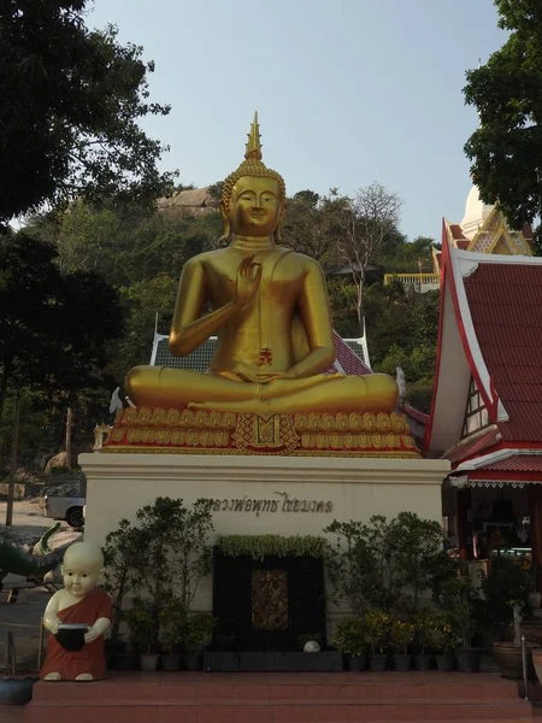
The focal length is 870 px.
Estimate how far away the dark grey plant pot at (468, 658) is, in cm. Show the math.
Edges: (455, 656), (481, 656)
True span: about 19.6 cm
Span in pixels = 481 - 455 = 26 px
Depth = focal length * true span / span in pixels = 870 * 19.6 / 26 = 655.8 cm
